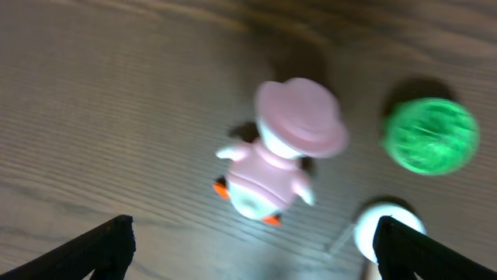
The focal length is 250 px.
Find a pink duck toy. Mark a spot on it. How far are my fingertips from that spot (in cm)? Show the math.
Where the fingertips would meet: pixel (248, 230), depth ≈ 9.5 cm
Pink duck toy: pixel (303, 131), depth ≈ 15.2 cm
Ahead = object depth − fingertip depth = 15.2 − 9.5 = 5.7 cm
Right of the fingertips ≈ 3.2 cm
Down from the fingertips ≈ -3.9 cm
Straight-line distance = √(ahead² + right² + down²) = √(5.7² + 3.2² + (-3.9)²) = 7.6 cm
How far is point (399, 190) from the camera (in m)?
0.202
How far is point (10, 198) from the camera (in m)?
0.268
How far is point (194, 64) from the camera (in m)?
0.209
